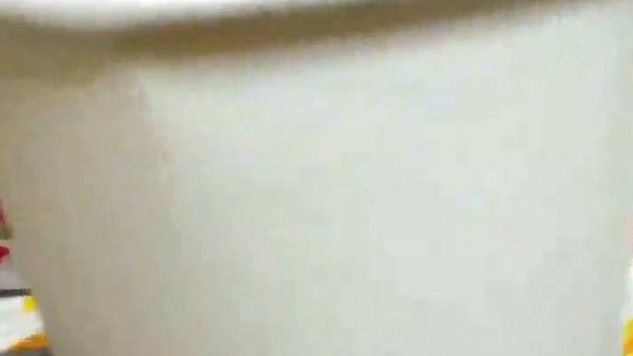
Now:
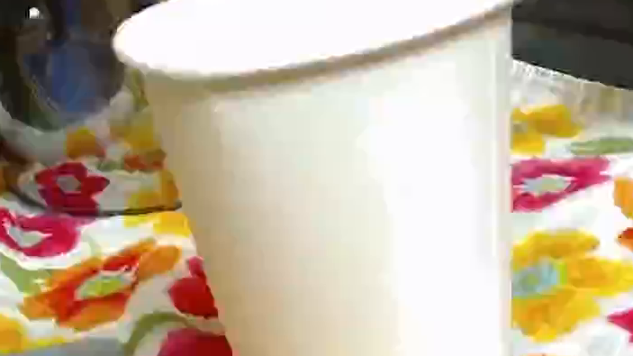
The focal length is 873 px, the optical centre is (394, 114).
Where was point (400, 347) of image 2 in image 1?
out of view
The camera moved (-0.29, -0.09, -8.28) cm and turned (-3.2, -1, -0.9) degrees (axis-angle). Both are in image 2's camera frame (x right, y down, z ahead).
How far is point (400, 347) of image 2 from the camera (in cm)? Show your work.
Same point in image 1: out of view, so can't triangulate
Depth ≈ 16.6 cm
